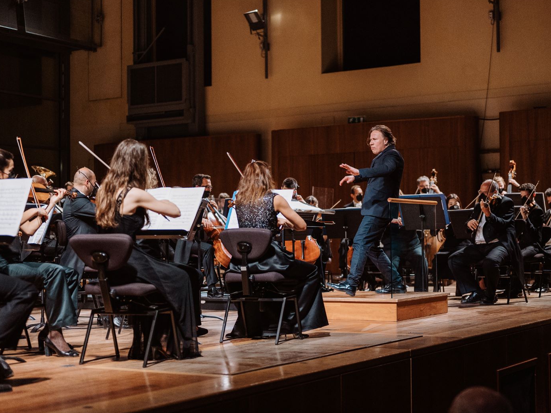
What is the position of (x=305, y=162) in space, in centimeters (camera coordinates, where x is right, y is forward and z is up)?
(49, 1184, 71)

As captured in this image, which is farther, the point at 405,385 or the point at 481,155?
the point at 481,155

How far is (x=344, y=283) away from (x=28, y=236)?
2534 mm

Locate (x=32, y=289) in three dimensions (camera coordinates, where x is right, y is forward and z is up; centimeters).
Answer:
(-108, 330, -37)

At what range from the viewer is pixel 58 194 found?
4293 millimetres

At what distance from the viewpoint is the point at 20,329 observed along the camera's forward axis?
3.30 meters

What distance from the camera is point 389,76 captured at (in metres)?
11.3

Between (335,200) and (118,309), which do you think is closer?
(118,309)

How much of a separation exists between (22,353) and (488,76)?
26.6 feet

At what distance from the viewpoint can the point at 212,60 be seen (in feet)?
42.0

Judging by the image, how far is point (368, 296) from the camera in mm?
5689

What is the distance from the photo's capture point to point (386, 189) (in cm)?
572

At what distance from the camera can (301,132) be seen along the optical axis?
11.8m

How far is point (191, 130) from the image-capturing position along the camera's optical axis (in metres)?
13.0

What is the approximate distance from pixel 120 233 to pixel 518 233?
435 centimetres

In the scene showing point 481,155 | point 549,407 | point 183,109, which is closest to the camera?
point 549,407

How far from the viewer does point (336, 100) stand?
11719 mm

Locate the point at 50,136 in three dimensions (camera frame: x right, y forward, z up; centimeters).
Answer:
(-419, 1375, 130)

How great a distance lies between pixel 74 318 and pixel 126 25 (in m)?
10.2

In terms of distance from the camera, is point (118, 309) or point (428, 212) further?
point (428, 212)

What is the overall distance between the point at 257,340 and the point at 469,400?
295 centimetres

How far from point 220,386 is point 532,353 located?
9.11 feet

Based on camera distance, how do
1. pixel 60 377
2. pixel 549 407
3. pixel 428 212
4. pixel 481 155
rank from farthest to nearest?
pixel 481 155 > pixel 428 212 > pixel 549 407 > pixel 60 377
